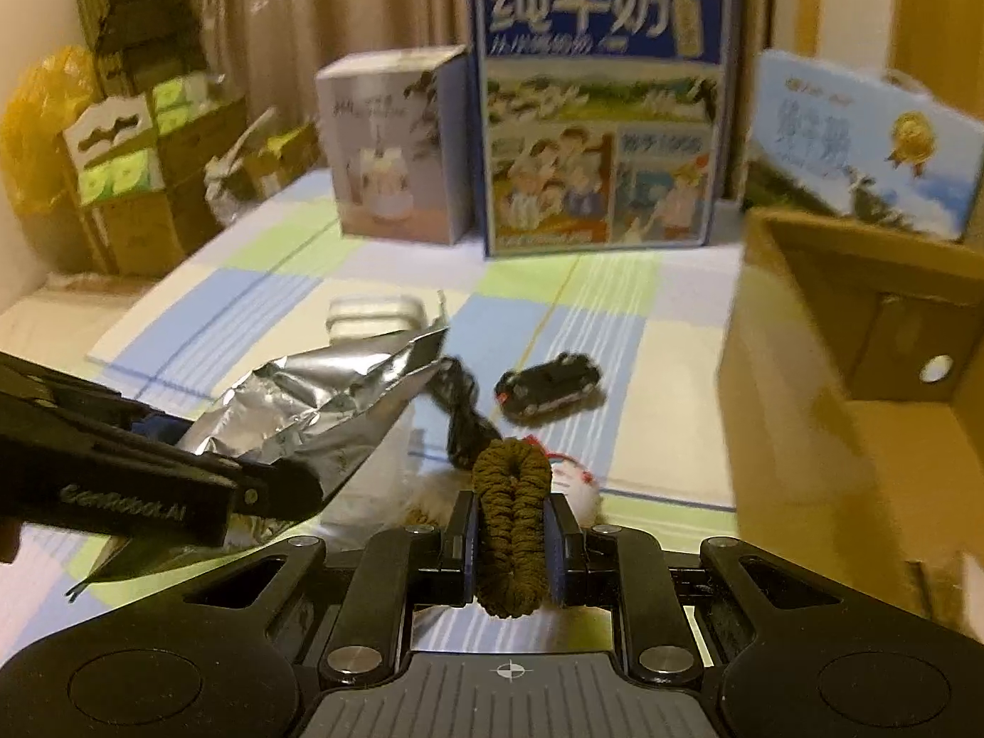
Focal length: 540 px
<question>What's the biggest dimension of the toy car at column 552, row 385? Answer in millimeters.</question>
<answer>approximately 65 mm</answer>
<question>Need to know the nearer one: the cardboard box at column 840, row 141 or the toy car at column 552, row 385.</question>
<answer>the toy car</answer>
